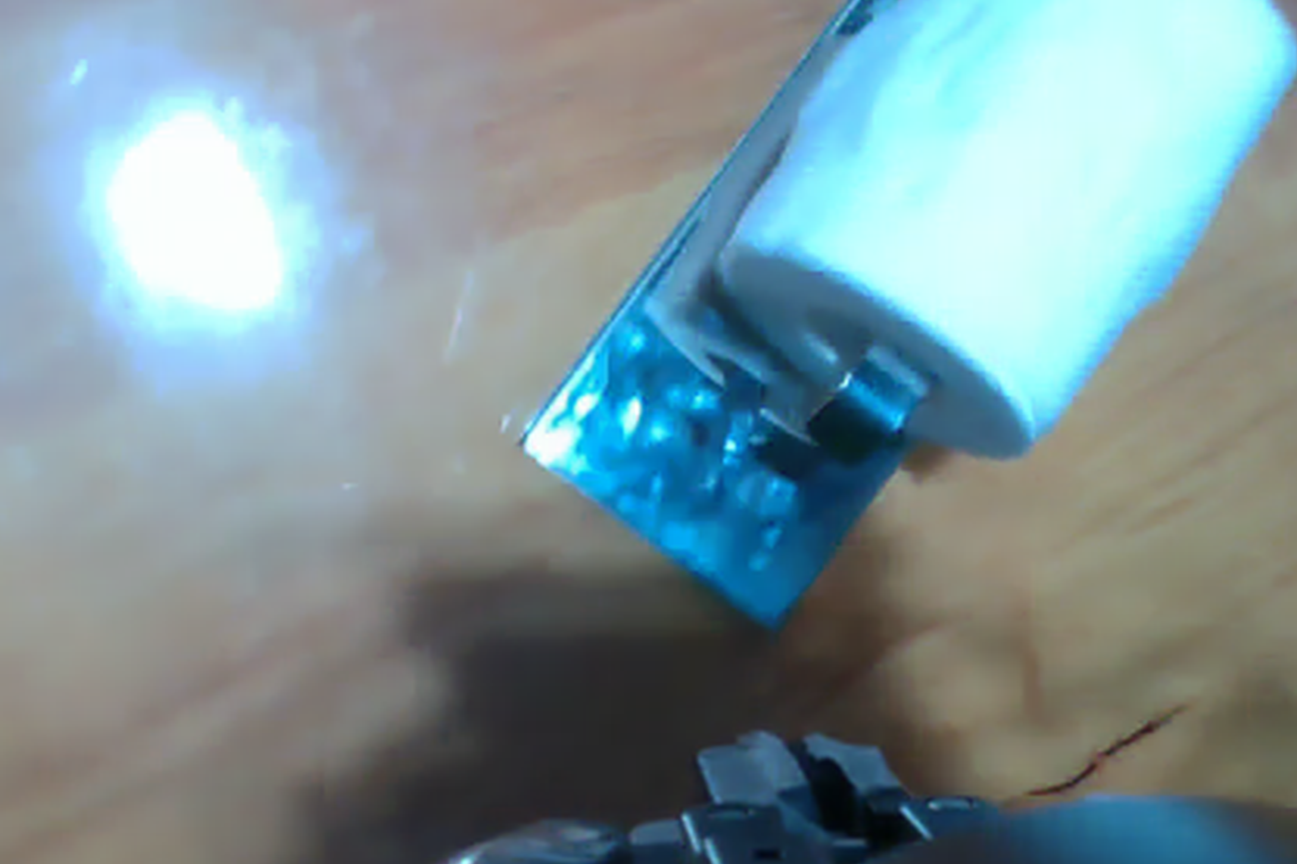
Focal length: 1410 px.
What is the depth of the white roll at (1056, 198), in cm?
33.9
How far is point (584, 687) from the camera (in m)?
0.415
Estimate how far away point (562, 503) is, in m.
0.412
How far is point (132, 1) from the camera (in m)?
0.386
